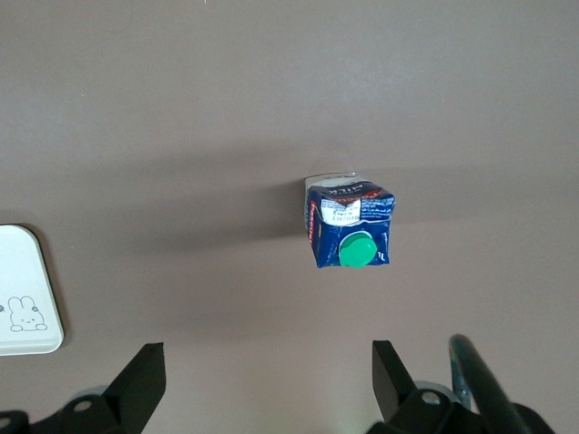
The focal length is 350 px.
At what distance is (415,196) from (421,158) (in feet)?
0.174

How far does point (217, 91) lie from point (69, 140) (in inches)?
8.66

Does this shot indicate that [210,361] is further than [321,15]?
Yes

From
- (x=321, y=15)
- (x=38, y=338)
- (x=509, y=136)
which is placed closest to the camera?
(x=321, y=15)

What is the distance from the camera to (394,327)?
562mm

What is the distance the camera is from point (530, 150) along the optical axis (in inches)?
18.84

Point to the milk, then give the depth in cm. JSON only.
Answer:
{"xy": [350, 231], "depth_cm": 30.8}

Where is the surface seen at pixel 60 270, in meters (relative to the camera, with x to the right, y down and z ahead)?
(-0.356, 0.084, 0.545)

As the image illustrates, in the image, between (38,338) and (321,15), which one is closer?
(321,15)

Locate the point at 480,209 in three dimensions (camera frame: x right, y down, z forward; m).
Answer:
(0.275, -0.010, 0.504)

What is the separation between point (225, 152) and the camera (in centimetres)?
48.9

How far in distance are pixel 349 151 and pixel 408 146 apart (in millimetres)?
81

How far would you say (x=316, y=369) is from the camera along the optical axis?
589 millimetres

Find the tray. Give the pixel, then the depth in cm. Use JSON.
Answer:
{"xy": [25, 291], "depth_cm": 54.9}

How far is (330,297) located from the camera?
0.549m

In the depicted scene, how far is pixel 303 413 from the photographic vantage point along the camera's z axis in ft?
2.023

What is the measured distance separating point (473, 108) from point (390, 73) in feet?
0.403

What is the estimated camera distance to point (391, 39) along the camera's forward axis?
444 mm

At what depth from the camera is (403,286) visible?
54.1cm
